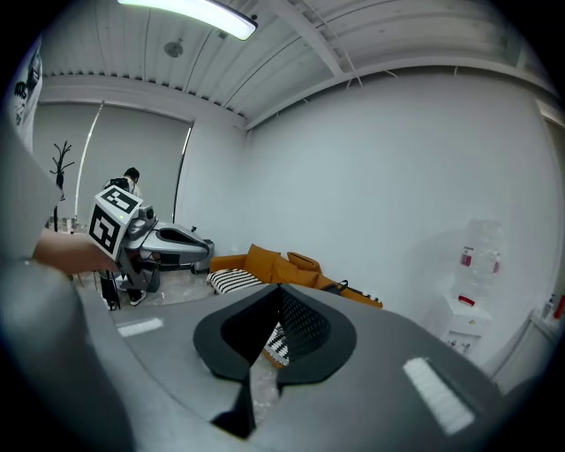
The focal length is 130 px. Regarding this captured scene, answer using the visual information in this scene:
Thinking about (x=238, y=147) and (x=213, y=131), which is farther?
(x=238, y=147)

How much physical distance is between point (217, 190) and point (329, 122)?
6.665 ft

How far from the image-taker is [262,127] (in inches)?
85.22

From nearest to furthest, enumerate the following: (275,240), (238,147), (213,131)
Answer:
(275,240)
(213,131)
(238,147)

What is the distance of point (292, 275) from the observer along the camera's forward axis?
46.18 inches

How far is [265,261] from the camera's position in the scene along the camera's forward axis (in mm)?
1505

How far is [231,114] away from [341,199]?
263.7 centimetres

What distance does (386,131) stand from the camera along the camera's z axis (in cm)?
83.9

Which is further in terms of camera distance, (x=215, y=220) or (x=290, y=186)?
(x=215, y=220)

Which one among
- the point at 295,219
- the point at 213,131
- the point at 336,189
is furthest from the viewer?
the point at 213,131

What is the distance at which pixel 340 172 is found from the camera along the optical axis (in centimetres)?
115.5

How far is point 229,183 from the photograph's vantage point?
2.353 meters

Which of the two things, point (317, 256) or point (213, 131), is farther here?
point (213, 131)

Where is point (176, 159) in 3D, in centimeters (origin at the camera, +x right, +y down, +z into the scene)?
(-182.0, -109.3, 177.7)

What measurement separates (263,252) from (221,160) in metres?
1.861

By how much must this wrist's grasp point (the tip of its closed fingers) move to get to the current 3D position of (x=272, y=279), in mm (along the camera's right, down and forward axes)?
(-110, 549, 1263)

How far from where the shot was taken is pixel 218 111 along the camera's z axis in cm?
194.0

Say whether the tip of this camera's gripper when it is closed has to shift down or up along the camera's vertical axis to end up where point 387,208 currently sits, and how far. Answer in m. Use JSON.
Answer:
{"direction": "up", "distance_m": 0.165}

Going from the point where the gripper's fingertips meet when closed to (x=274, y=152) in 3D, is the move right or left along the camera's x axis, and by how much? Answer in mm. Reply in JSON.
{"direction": "left", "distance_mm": 116}

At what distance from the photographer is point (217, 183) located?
7.223 feet

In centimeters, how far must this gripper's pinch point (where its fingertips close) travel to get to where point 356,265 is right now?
112.5

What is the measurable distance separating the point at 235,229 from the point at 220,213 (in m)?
0.423

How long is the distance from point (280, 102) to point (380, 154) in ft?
5.291

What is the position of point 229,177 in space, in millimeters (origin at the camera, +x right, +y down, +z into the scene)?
(-1001, -860, 2339)

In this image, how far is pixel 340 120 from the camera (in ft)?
3.778

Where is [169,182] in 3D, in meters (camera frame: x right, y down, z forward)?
(-1.899, -0.687, 1.767)

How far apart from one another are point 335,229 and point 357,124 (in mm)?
1072
